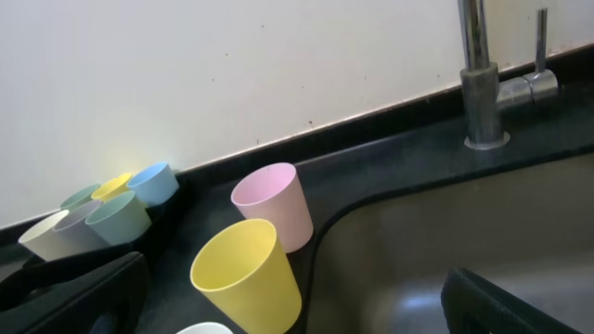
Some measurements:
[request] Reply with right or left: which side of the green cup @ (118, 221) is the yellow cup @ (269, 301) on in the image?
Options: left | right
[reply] right
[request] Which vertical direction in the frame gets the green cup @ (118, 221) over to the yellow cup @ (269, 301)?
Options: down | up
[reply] down
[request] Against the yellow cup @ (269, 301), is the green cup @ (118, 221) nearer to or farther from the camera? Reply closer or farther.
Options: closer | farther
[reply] farther
